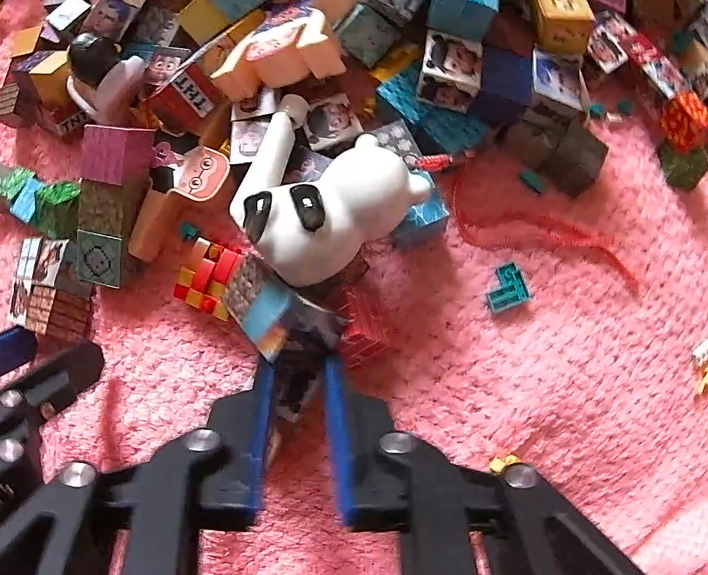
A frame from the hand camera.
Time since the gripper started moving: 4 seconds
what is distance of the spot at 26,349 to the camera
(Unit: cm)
13.8
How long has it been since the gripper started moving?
It has been 4 seconds since the gripper started moving.
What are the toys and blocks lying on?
A fuzzy pink fabric
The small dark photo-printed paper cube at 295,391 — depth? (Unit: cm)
12.9
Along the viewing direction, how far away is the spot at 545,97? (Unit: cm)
12.3
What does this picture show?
A black gripper with blue-edged jaws reaches toward a pile of small printed cubes and toys, including a white panda-like figure, on a fuzzy pink surface.
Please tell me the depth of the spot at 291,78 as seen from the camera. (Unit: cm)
13.0
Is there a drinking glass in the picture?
No, there is no drinking glass in view.
